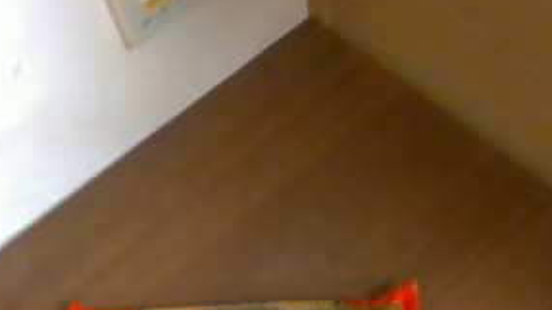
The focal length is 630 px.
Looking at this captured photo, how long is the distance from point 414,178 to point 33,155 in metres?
0.37

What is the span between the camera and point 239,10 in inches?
26.28

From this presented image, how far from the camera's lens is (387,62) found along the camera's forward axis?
71.6 cm

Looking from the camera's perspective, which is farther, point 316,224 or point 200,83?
point 200,83

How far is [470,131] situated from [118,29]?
0.36 meters

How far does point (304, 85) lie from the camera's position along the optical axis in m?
0.72

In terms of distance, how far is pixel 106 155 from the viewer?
66.0 cm

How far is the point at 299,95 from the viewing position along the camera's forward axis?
0.71 m

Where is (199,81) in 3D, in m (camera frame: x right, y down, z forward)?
(-0.087, -0.080, 0.697)

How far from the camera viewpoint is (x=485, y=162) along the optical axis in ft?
2.12

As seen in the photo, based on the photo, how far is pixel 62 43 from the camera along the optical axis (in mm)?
523

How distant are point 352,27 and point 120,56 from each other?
0.27 m

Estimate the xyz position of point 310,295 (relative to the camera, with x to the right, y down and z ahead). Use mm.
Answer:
(31, 130, 581)

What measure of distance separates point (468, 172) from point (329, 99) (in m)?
0.16

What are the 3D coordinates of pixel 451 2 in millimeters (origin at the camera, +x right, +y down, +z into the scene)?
(150, -132, 593)

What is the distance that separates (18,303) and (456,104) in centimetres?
48.7

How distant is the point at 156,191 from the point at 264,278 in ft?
0.50

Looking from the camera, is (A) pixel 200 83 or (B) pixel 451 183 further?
(A) pixel 200 83

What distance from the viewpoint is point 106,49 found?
0.56 m

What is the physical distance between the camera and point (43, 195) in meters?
0.63
